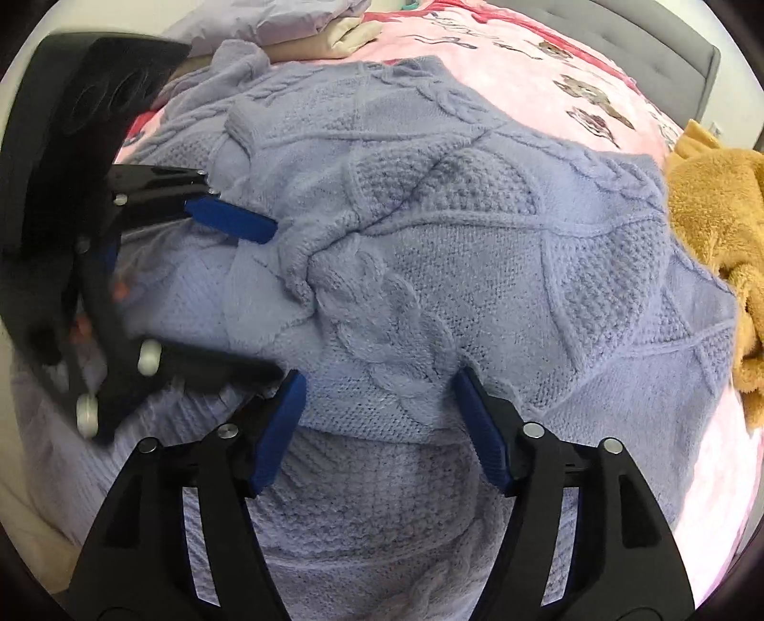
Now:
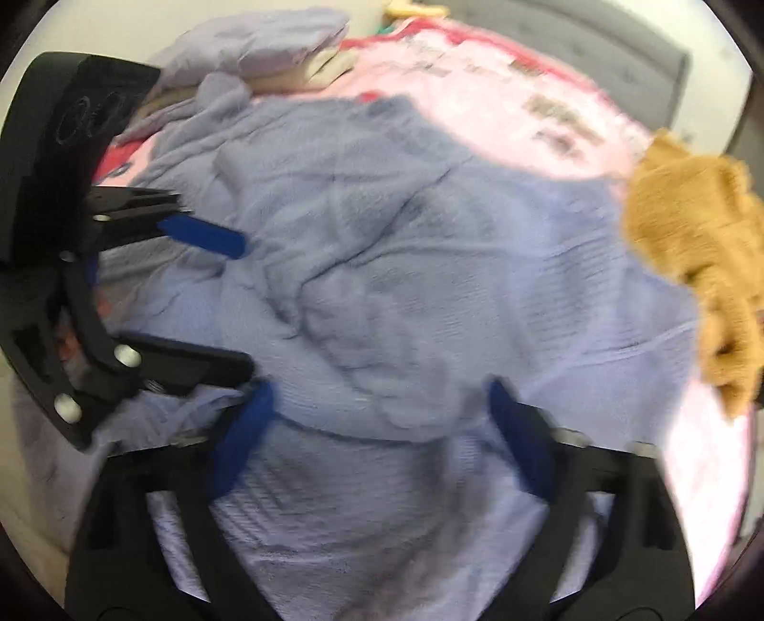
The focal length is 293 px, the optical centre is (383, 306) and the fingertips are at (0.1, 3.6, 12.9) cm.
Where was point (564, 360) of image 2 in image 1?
[607, 353]
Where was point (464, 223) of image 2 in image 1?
[500, 194]
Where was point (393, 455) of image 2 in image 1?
[414, 458]
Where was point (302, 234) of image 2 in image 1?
[317, 203]
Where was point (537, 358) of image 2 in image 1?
[578, 350]
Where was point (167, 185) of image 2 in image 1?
[175, 149]
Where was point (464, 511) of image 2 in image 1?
[491, 520]
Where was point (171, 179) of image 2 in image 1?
[180, 142]
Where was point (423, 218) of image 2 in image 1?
[454, 186]
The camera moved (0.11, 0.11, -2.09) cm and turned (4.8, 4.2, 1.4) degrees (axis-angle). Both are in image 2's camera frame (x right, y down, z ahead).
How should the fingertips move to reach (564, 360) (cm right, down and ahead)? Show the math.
Match in image 1: (607, 353)
Lens distortion: too large to triangulate
Depth by eye ≈ 13.3 cm
Right of the camera ≈ 9.7 cm
Down from the camera ≈ 2.9 cm
From the fingertips = (right, down, depth) - fingertips = (9.7, 2.9, 13.3) - (0.1, 3.6, 12.9) = (9.6, -0.7, 0.4) cm
Is that point where the fingertips would close? no
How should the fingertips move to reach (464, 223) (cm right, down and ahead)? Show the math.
Match in image 1: (500, 194)
Lens distortion: too large to triangulate
Depth by eye ≈ 15.8 cm
Right of the camera ≈ 4.6 cm
Down from the camera ≈ -4.8 cm
From the fingertips = (right, down, depth) - fingertips = (4.6, -4.8, 15.8) - (0.1, 3.6, 12.9) = (4.5, -8.4, 2.9) cm
Is that point where the fingertips would close? no
